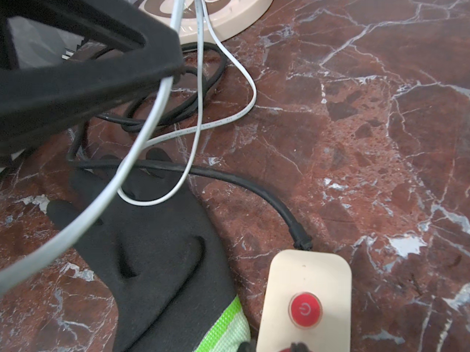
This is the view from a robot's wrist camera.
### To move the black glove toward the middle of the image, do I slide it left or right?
right

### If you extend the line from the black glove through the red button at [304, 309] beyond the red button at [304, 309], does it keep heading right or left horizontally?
right

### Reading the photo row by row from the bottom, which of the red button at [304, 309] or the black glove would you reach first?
the red button

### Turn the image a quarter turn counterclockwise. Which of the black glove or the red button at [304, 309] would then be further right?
the red button

